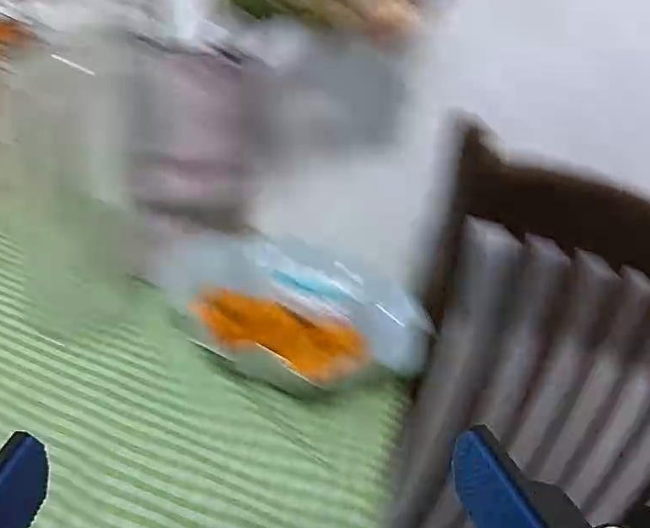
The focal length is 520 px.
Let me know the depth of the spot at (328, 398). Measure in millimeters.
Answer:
Somewhere near 421 mm.
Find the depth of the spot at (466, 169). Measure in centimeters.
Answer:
43.0 cm.
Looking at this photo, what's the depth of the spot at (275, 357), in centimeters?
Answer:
35.4 cm, roughly.
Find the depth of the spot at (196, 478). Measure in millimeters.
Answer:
Somewhere near 313 mm.
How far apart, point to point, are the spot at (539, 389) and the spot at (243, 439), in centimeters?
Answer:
About 31.4 cm, straight-line.
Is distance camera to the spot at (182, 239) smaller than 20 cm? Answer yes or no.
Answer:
No.
